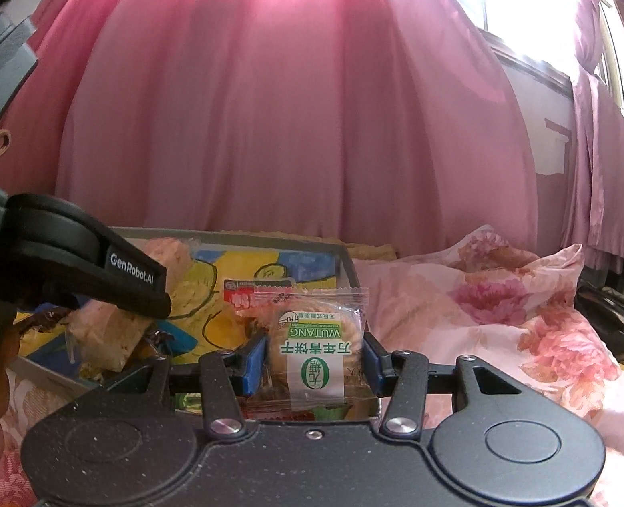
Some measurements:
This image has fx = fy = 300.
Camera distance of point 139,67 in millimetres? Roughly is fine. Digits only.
408

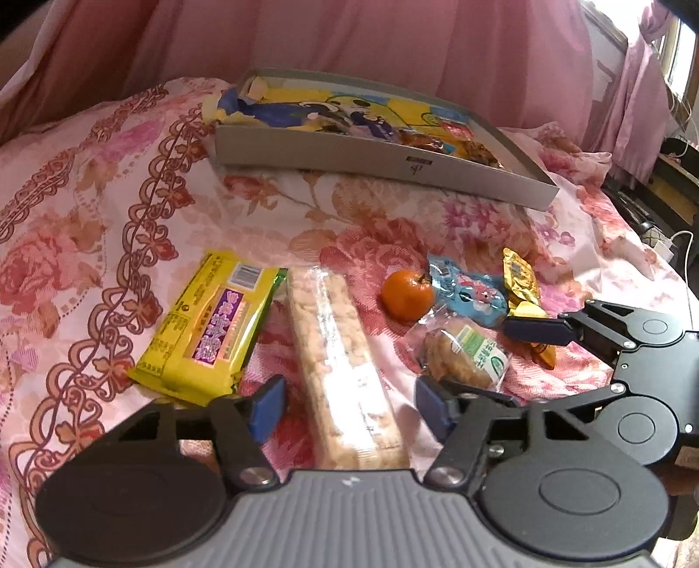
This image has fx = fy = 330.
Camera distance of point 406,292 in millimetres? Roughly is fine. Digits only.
214

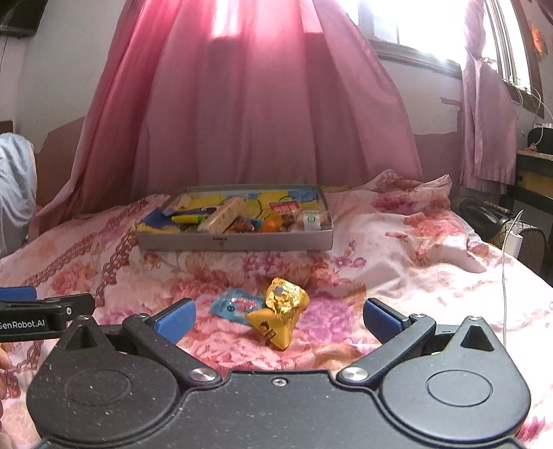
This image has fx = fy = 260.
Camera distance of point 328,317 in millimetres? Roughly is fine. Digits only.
342

